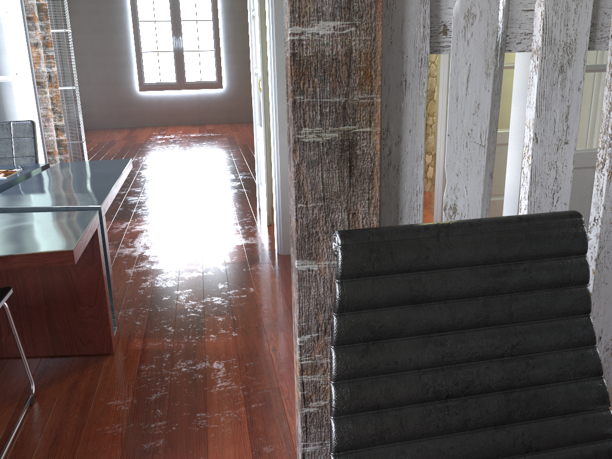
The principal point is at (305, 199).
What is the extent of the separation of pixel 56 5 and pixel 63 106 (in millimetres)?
693

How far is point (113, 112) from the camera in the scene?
1017 cm

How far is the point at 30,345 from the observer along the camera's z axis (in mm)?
2356

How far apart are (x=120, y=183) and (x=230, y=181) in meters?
2.75

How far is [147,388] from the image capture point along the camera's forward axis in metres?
2.13

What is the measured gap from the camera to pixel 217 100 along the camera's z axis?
10493mm

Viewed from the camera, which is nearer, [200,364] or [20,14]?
[200,364]

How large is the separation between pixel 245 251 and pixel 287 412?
1.72 meters

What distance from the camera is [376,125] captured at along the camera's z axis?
1046 millimetres

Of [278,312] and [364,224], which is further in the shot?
[278,312]

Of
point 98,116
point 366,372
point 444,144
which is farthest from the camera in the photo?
point 98,116

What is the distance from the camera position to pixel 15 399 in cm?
208

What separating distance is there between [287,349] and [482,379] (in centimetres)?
165

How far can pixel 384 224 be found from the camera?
3.77 feet

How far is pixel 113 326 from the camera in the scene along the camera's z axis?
249 cm

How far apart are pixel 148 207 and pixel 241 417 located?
310 cm

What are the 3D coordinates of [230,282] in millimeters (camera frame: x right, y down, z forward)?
(-445, 486, 3117)

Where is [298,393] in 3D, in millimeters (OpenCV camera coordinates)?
(-17, 435, 1190)

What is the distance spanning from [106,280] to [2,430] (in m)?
0.67

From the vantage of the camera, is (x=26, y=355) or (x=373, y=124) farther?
(x=26, y=355)

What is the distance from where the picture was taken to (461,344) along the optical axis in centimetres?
84

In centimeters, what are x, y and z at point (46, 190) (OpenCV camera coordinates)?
(-129, -5, 264)

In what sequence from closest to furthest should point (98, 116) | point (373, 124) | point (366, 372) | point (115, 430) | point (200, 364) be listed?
point (366, 372) < point (373, 124) < point (115, 430) < point (200, 364) < point (98, 116)
